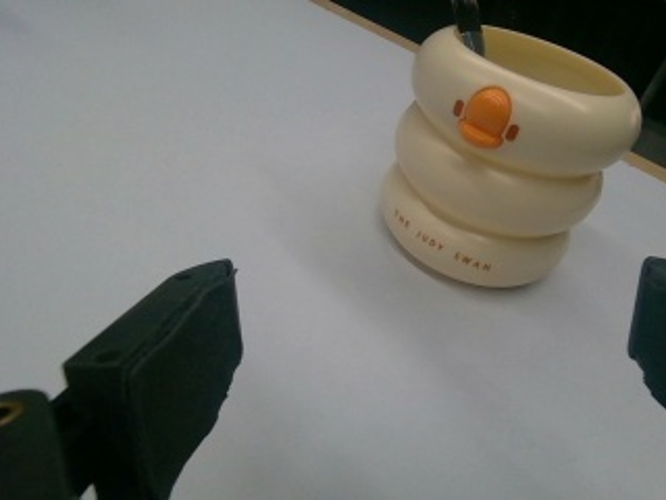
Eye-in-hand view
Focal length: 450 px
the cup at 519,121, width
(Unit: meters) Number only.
0.095
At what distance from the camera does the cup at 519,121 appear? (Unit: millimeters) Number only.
165
